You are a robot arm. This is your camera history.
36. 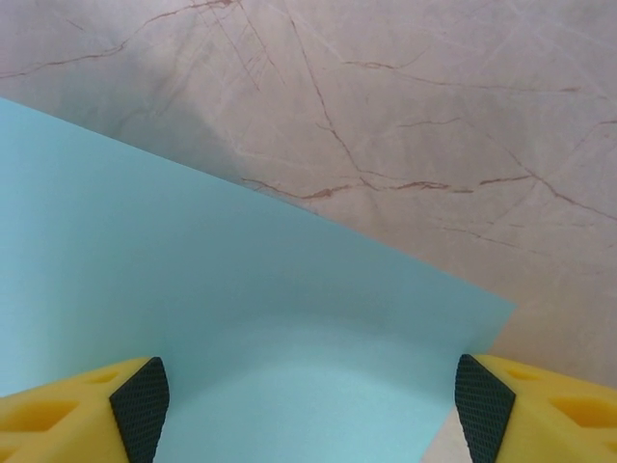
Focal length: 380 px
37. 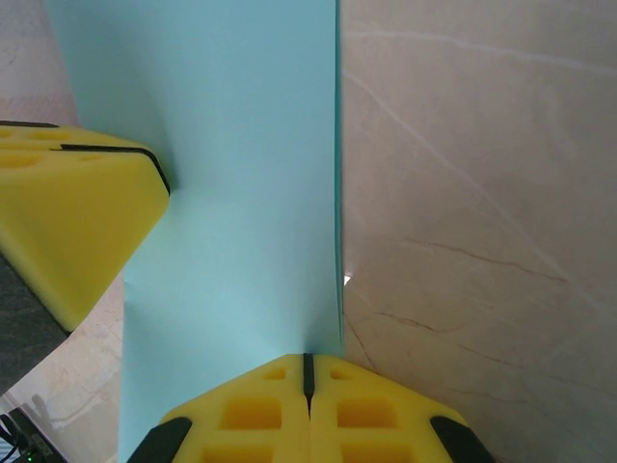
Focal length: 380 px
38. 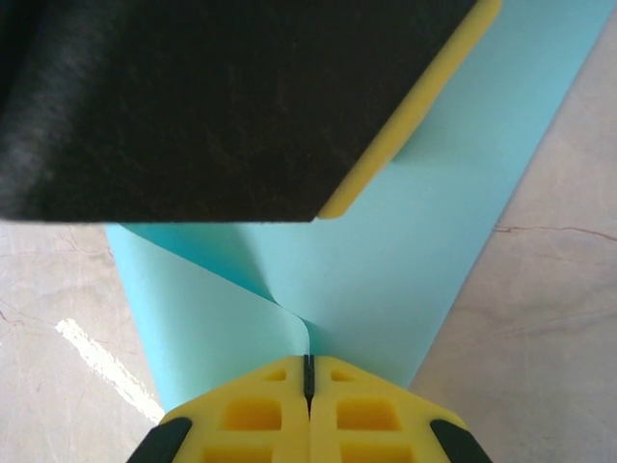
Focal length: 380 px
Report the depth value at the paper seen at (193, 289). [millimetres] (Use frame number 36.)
95 millimeters
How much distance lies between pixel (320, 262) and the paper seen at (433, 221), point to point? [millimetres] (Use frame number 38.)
28 millimeters
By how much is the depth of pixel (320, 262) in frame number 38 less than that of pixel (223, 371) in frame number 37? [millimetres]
29 millimeters
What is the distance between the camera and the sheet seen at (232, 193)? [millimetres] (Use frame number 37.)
90 millimeters
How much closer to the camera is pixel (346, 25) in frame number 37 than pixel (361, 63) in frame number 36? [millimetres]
26 millimeters
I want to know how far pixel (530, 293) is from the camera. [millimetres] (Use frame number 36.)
83 millimeters
